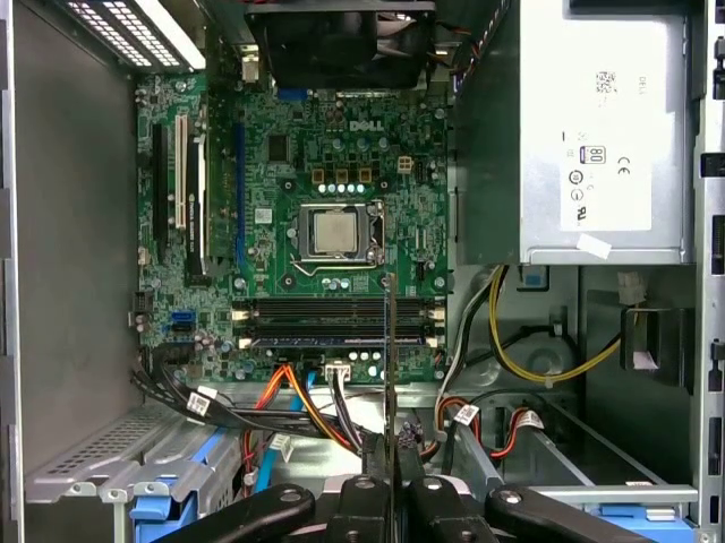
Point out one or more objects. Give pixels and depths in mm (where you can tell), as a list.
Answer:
- ram [390, 341]
- green motherboard [330, 146]: 349 mm

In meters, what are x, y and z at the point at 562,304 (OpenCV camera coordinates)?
(0.163, 0.022, 0.361)

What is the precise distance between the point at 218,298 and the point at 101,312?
8.1 cm

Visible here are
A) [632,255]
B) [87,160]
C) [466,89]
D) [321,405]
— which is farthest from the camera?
[321,405]

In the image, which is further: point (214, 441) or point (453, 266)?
point (453, 266)

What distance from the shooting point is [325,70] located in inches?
11.04

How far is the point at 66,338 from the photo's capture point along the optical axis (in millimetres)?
271

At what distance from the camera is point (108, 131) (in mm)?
316

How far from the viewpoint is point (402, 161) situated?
0.341 m

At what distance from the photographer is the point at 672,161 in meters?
0.207

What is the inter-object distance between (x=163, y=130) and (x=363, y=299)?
199 mm

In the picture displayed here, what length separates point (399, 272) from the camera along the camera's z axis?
1.152ft

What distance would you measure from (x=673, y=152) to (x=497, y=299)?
15.2 cm

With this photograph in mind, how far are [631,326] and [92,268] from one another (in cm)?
32.1

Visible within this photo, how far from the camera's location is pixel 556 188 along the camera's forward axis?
0.209 m

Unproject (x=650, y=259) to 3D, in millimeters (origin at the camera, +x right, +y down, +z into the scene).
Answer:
(137, -8, 210)

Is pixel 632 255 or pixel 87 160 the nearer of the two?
pixel 632 255

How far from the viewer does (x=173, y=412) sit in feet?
1.108
